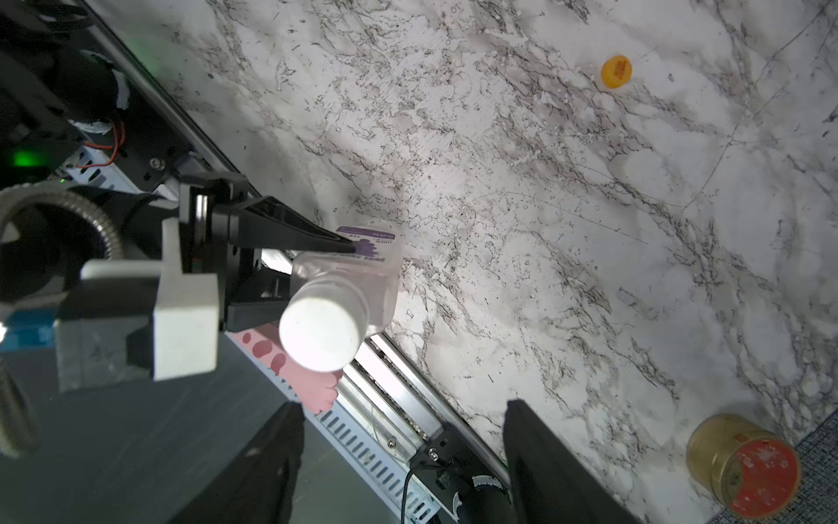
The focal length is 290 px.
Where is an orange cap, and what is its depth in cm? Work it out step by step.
Pixel: (616, 71)
Endpoints: (601, 79), (631, 64)
Span in pixels = √((631 − 601)² + (79 − 64)²) = 34 px
Real span ≈ 3.6 cm
Depth = focal length × real span ÷ span in pixels = 290 × 3.6 ÷ 34 = 30.7 cm
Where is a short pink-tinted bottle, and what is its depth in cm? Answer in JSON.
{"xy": [362, 258], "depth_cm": 20.3}
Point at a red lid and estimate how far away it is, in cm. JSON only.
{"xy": [744, 462], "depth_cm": 33.4}
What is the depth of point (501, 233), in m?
0.338
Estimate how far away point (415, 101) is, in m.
0.321
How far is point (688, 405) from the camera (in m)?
0.369
